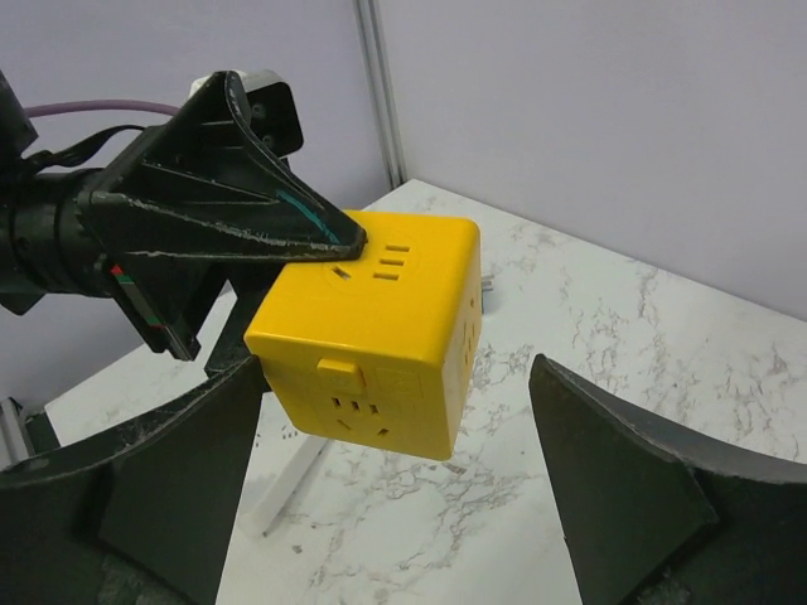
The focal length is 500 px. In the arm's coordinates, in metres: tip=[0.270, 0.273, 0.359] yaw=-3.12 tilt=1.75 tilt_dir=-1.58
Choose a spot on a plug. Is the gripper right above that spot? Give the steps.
Plug: pixel (372, 322)
Going straight down, the gripper lands at: (394, 372)
Error right in the image ≈ -0.003 m
Error up in the image ≈ 0.000 m
Image right, in the arm's axes = (cos(yaw), sin(yaw)) = (cos(-3.12), sin(-3.12)) = (-1.000, -0.022)
Image up, in the arm's axes = (-sin(yaw), cos(yaw)) = (0.022, -1.000)
Move = error right · image right + error up · image up = -0.003 · (-1.000, -0.022) + 0.000 · (0.022, -1.000) = (0.003, 0.000) m
New position = tip + move = (0.270, 0.273) + (0.003, 0.000) = (0.273, 0.273) m
Distance to move = √(0.003² + 0.000²) = 0.003 m
Lined up (within 0.02 m)? 0.003 < 0.02, so yes
